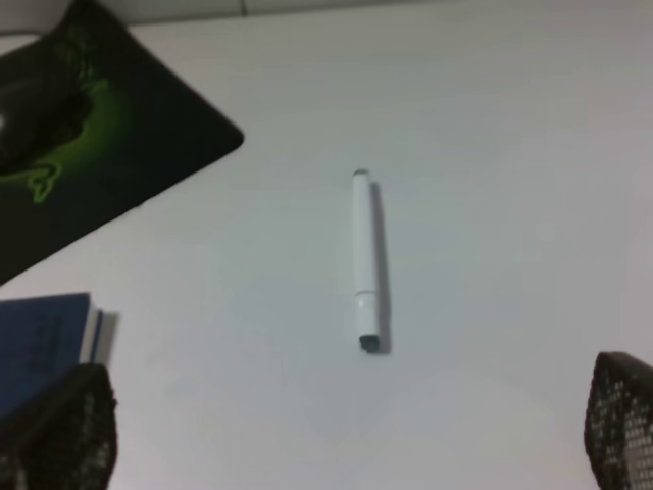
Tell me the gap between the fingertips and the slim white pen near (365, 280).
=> Around 0.302 m, I'd say.
